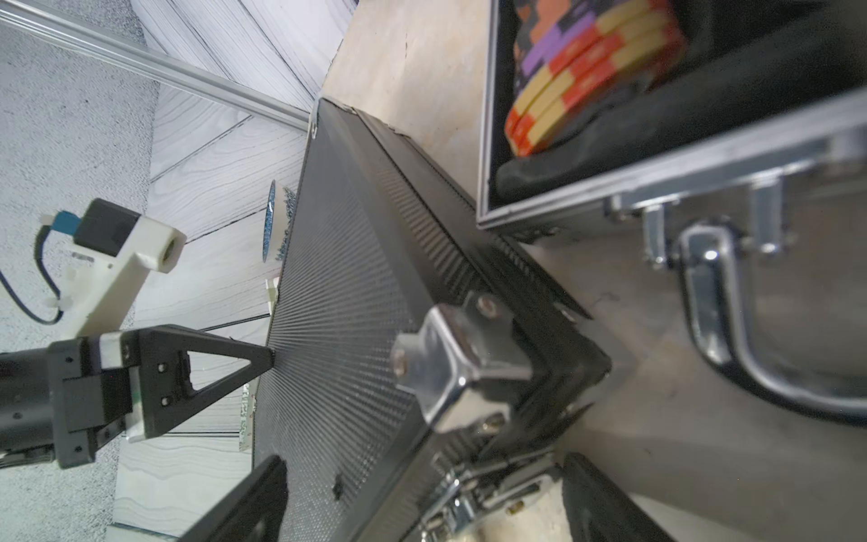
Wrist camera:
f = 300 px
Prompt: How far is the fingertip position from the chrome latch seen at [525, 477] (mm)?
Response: 28 millimeters

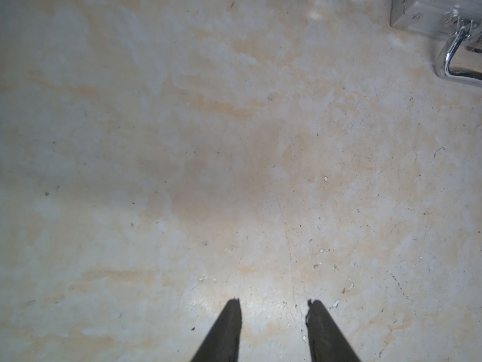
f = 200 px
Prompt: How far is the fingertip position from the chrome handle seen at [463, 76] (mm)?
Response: 279 millimeters

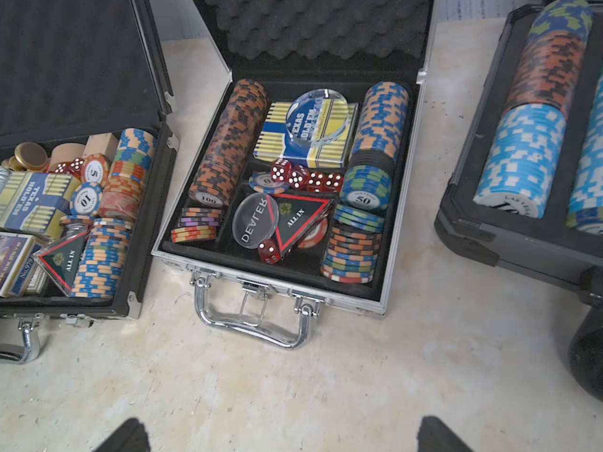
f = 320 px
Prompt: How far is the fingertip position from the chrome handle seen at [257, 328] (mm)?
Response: 167 millimeters

